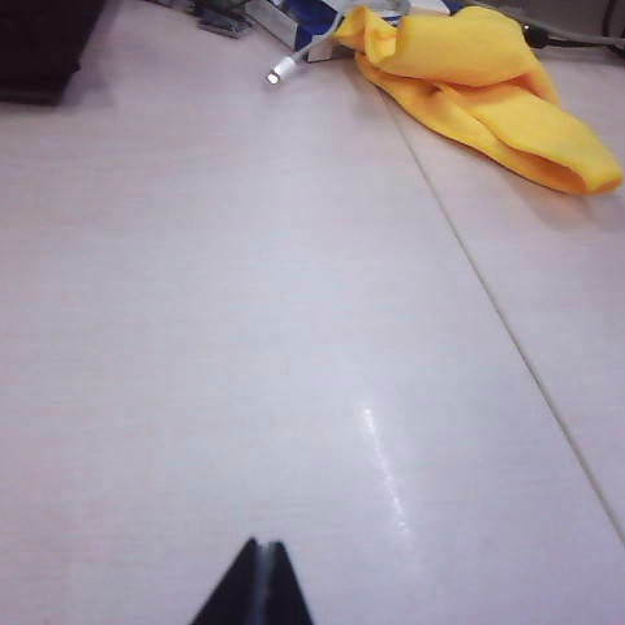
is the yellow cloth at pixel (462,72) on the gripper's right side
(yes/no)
Yes
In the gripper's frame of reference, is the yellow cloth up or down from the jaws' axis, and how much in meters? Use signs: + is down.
-0.023
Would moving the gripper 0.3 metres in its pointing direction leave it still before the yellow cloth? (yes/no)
Yes
